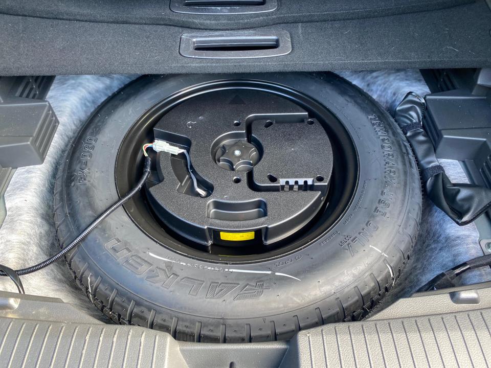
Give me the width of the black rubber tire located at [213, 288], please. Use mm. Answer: Approximately 633 millimeters.
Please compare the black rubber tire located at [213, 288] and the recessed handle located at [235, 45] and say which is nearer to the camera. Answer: The black rubber tire.
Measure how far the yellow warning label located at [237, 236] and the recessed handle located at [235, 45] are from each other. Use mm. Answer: Approximately 413 millimeters.
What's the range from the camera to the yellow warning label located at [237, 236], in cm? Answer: Approximately 113.8 centimeters.
